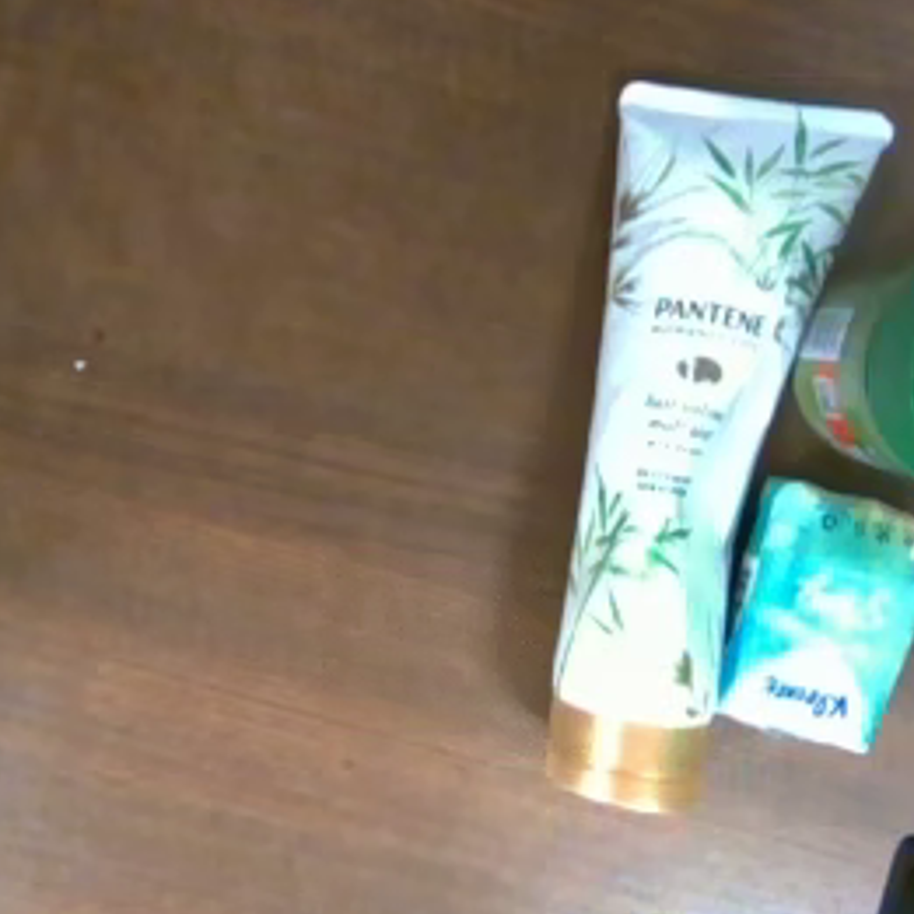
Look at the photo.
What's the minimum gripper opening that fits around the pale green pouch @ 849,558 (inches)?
2.0 in
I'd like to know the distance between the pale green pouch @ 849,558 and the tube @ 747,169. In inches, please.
4.6 in
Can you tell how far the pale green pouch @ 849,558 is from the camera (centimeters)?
33.6 cm
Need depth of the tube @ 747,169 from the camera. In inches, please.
12.8 in
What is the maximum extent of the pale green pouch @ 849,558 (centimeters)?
7.5 cm
